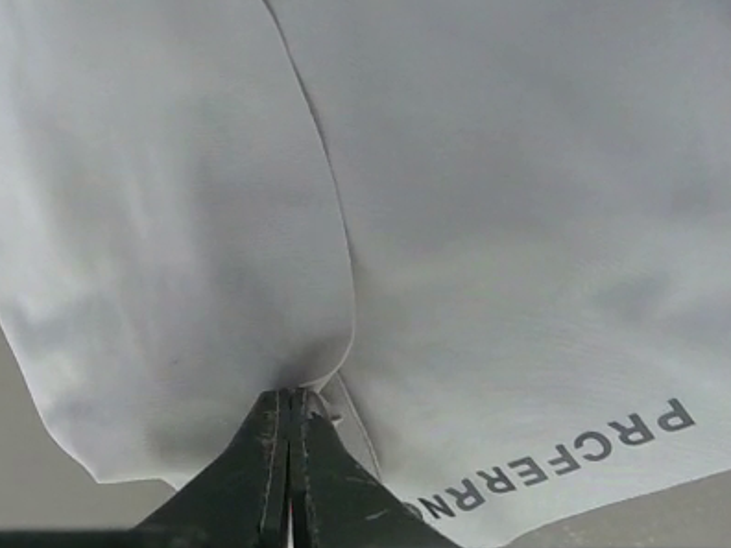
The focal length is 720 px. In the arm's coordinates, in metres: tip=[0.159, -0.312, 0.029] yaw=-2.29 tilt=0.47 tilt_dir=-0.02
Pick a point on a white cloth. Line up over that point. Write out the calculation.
White cloth: at (584, 83)
Going straight down, the gripper lands at: (316, 357)
Gap right in the image: about 0.046 m
Gap up in the image: about 0.063 m
Image right, in the arm's axes = (cos(yaw), sin(yaw)) = (cos(-2.29), sin(-2.29)) = (-0.659, -0.752)
Image up, in the arm's axes = (-sin(yaw), cos(yaw)) = (0.752, -0.659)
Move = gap right * image right + gap up * image up = 0.046 * (-0.659, -0.752) + 0.063 * (0.752, -0.659) = (0.017, -0.076) m
New position = tip + move = (0.159, -0.312) + (0.017, -0.076) = (0.176, -0.388) m
Length of the move = sqrt(0.017^2 + (-0.076)^2) = 0.078 m
Already lined up (within 0.02 m)? 0.078 >= 0.02, so no
